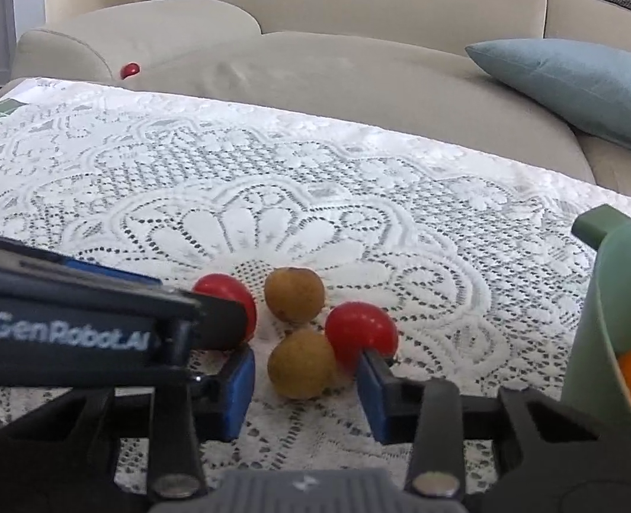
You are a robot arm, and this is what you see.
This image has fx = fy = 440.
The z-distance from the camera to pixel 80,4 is 2.016 meters.
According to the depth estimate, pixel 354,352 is 0.175 meters from the camera.
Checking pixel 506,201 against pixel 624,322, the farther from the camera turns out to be pixel 506,201.
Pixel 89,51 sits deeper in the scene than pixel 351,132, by 0.225 meters.
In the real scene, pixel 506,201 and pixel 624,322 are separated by 0.187 meters, point to point.
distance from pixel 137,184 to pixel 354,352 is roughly 0.223 meters
